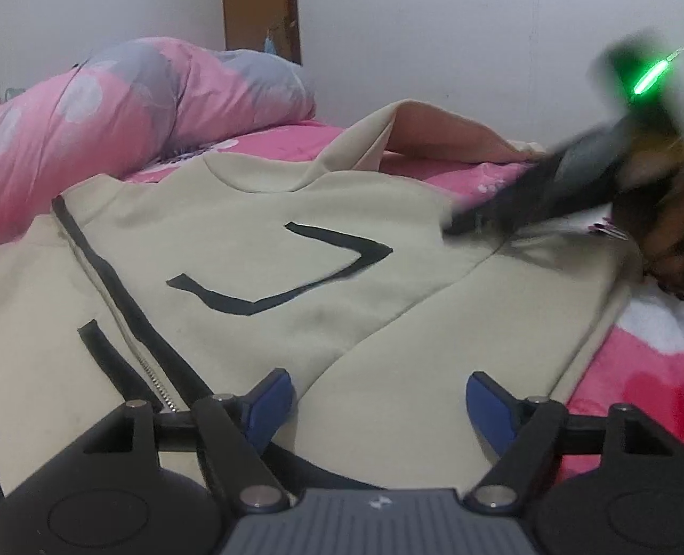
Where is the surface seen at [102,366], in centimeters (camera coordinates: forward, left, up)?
(19.6, 14.1, -5.0)

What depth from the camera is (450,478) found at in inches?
4.85

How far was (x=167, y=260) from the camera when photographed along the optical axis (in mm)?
299

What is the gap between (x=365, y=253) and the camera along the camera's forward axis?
26.3cm

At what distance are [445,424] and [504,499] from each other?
8.7 cm

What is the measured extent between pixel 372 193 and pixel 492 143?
0.213 metres

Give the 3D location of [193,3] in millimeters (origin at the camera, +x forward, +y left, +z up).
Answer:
(2119, 1075, 1888)

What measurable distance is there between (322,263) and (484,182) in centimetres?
24.0

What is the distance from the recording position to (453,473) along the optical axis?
124 millimetres

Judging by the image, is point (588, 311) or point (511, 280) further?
point (511, 280)

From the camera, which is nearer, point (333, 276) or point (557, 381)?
point (557, 381)

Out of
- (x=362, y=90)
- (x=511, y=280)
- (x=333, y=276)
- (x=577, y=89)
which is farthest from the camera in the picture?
(x=362, y=90)

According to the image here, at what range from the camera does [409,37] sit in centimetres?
130.4

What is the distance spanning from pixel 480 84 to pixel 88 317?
131.9 cm

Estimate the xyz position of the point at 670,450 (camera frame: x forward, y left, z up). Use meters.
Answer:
(0.057, -0.070, -0.038)

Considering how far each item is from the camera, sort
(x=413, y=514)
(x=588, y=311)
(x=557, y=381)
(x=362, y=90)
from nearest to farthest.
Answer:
(x=413, y=514) → (x=557, y=381) → (x=588, y=311) → (x=362, y=90)

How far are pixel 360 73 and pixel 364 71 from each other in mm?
25

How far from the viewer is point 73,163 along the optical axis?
52.2 cm

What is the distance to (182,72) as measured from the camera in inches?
27.74

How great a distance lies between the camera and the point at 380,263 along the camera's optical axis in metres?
0.250

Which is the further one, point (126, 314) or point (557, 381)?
point (126, 314)

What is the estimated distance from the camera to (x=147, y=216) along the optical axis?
1.320 ft

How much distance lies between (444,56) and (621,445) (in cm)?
145.9
